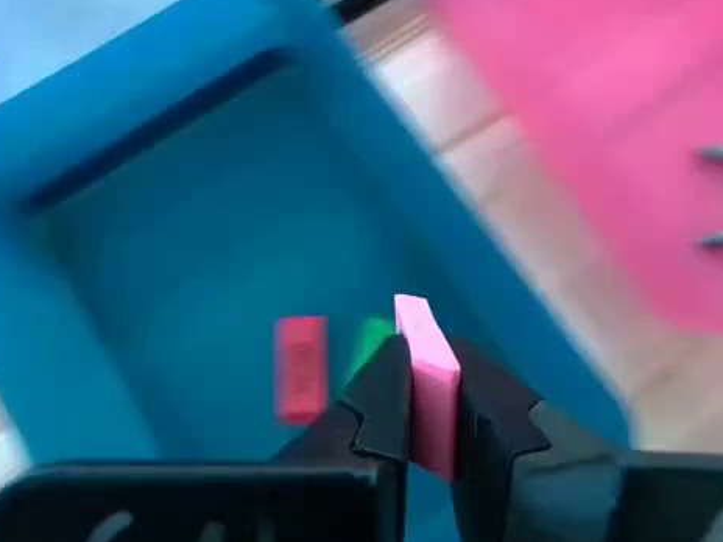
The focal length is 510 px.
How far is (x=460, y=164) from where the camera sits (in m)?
0.266

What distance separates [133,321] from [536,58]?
10.05 inches

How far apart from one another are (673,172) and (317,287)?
19.4cm

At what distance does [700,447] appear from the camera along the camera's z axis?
22.7cm

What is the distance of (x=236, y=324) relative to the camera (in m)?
0.251

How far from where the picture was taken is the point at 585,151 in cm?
26.1

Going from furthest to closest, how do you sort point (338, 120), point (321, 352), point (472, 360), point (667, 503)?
point (338, 120), point (321, 352), point (472, 360), point (667, 503)

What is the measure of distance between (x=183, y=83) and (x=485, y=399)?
9.66 inches

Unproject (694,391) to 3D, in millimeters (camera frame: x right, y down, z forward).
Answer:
(159, 58, 232)

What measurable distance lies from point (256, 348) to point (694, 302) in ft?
0.708

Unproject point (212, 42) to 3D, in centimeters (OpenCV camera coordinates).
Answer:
(-7.3, -11.2, 25.0)

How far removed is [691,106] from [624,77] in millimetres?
38

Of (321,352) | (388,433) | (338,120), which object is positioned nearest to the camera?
(388,433)

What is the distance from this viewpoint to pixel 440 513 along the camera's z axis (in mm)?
226

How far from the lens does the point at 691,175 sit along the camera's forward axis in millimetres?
254

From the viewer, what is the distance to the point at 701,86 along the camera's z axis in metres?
0.264

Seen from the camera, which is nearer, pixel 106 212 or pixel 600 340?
pixel 600 340

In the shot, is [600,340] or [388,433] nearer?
[388,433]

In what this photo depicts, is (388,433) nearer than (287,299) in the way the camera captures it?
Yes

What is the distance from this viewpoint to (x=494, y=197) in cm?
26.0

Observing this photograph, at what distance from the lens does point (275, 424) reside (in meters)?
0.240

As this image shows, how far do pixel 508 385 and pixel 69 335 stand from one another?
0.234 meters

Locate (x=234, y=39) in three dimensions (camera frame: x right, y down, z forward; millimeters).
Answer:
(-63, -116, 255)
